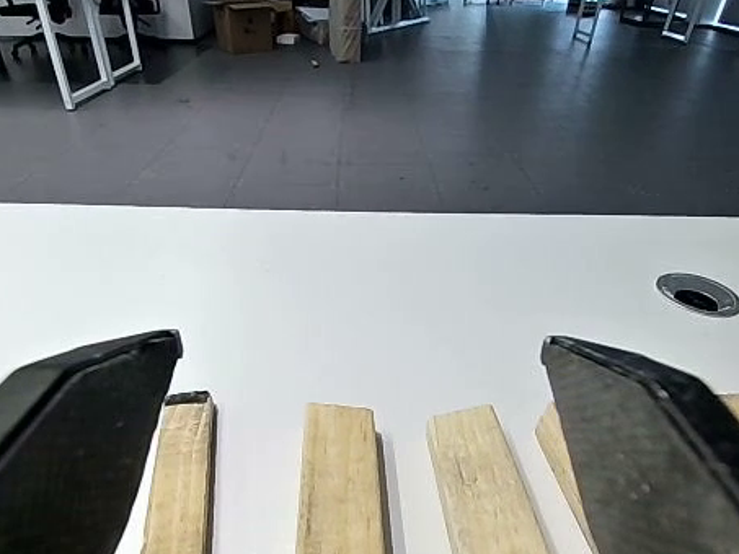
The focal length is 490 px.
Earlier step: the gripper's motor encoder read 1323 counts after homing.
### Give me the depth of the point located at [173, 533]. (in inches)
7.7 inches

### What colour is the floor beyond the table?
The floor is dark grey.

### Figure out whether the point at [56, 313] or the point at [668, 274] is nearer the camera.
The point at [56, 313]

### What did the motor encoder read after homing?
It read 1323 counts after homing.

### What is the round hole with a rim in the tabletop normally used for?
Passing cables through the desk.

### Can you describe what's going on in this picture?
Two dark gripper fingers reach in over a white tabletop where several pale wooden pieces lie near the bottom edge. Beyond the table is a room with a dark grey floor, some white-framed furniture legs and a cardboard box.

